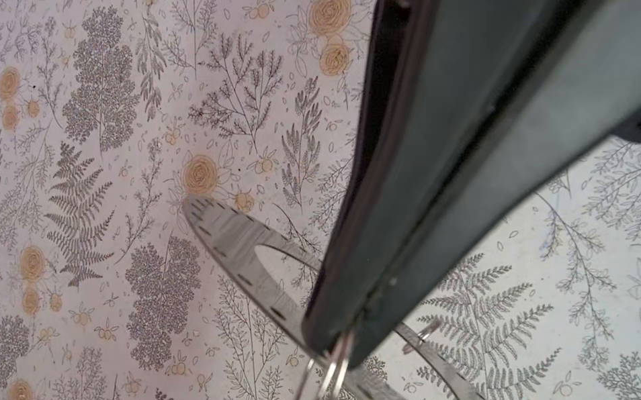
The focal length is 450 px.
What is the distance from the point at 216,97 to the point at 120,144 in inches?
4.76

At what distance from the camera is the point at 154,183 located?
0.455 m

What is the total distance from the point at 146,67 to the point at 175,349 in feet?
0.918

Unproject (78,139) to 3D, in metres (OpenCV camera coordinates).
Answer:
(-0.276, -0.063, 0.490)

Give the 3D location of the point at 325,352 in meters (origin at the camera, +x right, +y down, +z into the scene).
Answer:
(0.001, 0.024, 0.075)

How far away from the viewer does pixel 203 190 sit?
0.438m

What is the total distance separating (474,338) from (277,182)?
0.676 ft

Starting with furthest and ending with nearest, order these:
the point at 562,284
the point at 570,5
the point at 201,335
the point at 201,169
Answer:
the point at 201,169 → the point at 201,335 → the point at 562,284 → the point at 570,5

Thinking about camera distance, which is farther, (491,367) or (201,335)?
(201,335)

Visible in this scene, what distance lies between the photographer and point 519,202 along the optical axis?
0.067 m

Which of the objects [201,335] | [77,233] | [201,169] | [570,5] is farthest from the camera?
[77,233]

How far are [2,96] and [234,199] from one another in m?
0.353

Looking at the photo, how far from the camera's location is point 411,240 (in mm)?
69

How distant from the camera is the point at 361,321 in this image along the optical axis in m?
0.072

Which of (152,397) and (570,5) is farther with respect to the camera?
(152,397)

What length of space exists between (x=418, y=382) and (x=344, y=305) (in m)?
0.324

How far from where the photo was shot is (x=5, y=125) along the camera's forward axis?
0.524m

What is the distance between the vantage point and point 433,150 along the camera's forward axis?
0.212 feet

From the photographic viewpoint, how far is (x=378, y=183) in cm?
6.7

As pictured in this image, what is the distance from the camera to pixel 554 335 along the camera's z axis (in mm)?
346

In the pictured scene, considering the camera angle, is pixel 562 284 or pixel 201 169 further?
pixel 201 169

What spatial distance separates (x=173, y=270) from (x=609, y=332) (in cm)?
36.2

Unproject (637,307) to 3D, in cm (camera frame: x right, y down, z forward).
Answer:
(21.5, 7.2, 33.8)
